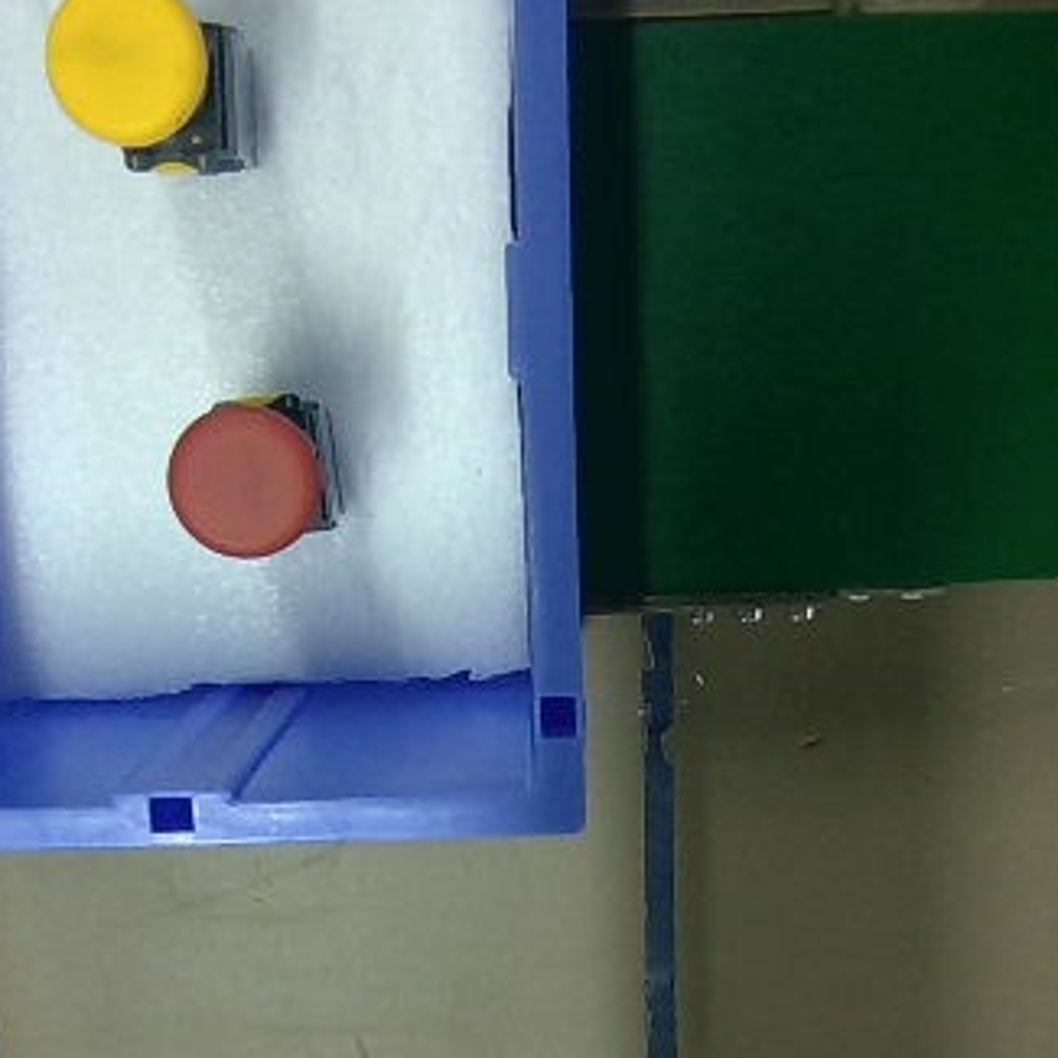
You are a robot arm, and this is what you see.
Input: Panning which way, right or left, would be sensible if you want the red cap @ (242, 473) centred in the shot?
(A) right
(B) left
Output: (B)
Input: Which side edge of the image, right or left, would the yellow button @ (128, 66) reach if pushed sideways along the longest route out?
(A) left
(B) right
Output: (B)
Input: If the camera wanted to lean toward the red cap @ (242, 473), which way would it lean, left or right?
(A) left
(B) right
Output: (A)
